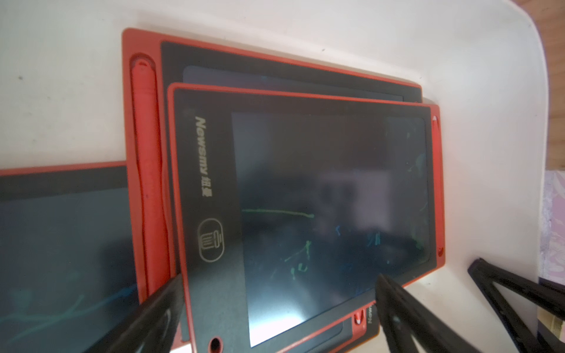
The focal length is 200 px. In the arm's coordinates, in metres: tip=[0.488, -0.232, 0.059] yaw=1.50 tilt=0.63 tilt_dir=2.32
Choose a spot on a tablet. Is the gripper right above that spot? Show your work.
Tablet: at (307, 178)
Spot straight below the gripper: (263, 265)
Error right in the image ≈ 0.030 m
Error up in the image ≈ 0.047 m
Image right, in the arm's axes = (cos(yaw), sin(yaw)) = (cos(1.50), sin(1.50)) = (0.071, 0.997)
Image up, in the arm's axes = (-sin(yaw), cos(yaw)) = (-0.997, 0.071)
Move = error right · image right + error up · image up = 0.030 · (0.071, 0.997) + 0.047 · (-0.997, 0.071) = (-0.045, 0.033) m
Target = tip + move = (0.488, -0.232) + (-0.045, 0.033) = (0.443, -0.199) m
Length of the move = √((-0.045)² + 0.033²) = 0.056 m
Lined up (within 0.02 m)? 0.056 ≥ 0.02, so no
